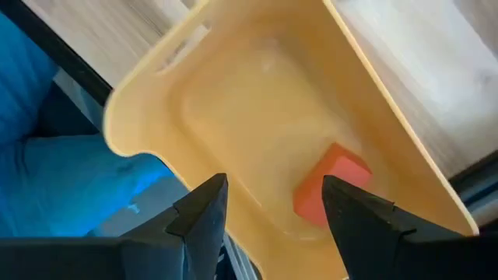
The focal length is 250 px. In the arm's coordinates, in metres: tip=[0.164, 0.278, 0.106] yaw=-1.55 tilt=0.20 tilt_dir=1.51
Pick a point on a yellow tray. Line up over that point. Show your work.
Yellow tray: at (234, 102)
Spot straight below the gripper: (291, 123)
Error right in the picture: about -0.047 m
Error up in the picture: about 0.015 m
Picture right, in the arm's axes = (cos(yaw), sin(yaw)) = (cos(-1.55), sin(-1.55)) = (0.021, -1.000)
Picture up, in the arm's axes = (-sin(yaw), cos(yaw)) = (1.000, 0.021)
Move = error right * picture right + error up * picture up = -0.047 * (0.021, -1.000) + 0.015 * (1.000, 0.021) = (0.014, 0.047) m
New position = tip + move = (0.164, 0.278) + (0.014, 0.047) = (0.178, 0.325) m
Distance to move = sqrt(0.014^2 + 0.047^2) = 0.049 m
Lined up already (within 0.02 m)? 0.049 >= 0.02, so no
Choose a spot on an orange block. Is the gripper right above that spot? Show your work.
Orange block: at (313, 190)
Spot straight below the gripper: (291, 123)
Error right in the picture: about 0.021 m
Error up in the picture: about -0.046 m
Picture right, in the arm's axes = (cos(yaw), sin(yaw)) = (cos(-1.55), sin(-1.55)) = (0.021, -1.000)
Picture up, in the arm's axes = (-sin(yaw), cos(yaw)) = (1.000, 0.021)
Move = error right * picture right + error up * picture up = 0.021 * (0.021, -1.000) + (-0.046) * (1.000, 0.021) = (-0.046, -0.022) m
New position = tip + move = (0.164, 0.278) + (-0.046, -0.022) = (0.118, 0.256) m
Distance to move = sqrt((-0.046)^2 + (-0.022)^2) = 0.051 m
Lined up (within 0.02 m)? 0.051 >= 0.02, so no
